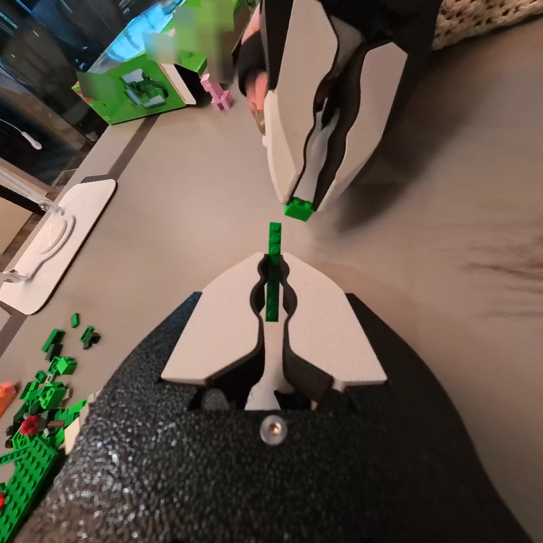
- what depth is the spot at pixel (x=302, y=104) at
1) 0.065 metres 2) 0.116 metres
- 2) 0.116 metres
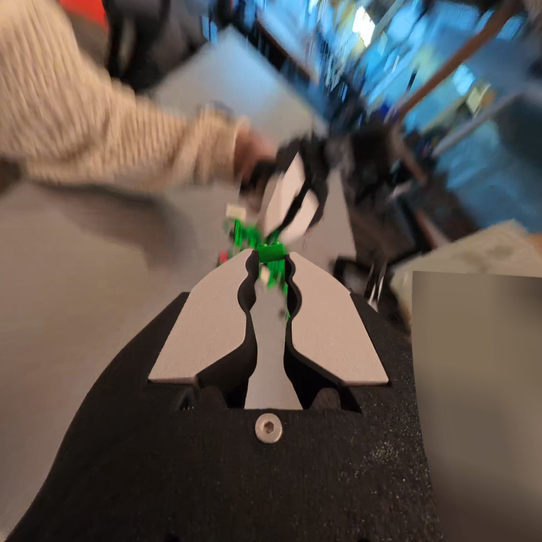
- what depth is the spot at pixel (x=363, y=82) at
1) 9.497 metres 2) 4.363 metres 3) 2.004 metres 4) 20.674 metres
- 2) 4.363 metres
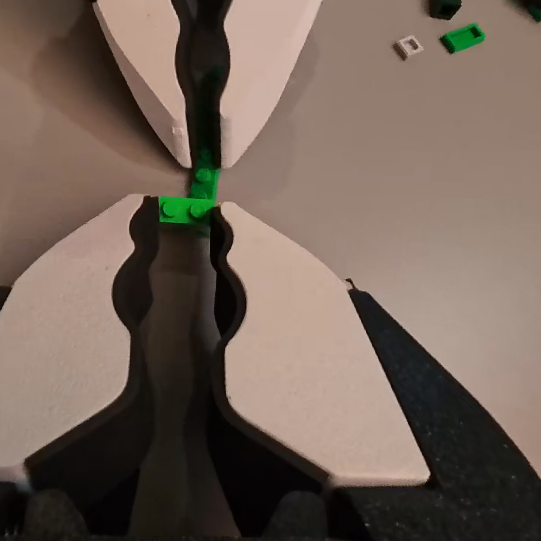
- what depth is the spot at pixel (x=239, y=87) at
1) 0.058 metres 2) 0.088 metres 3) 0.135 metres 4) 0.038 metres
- 3) 0.135 metres
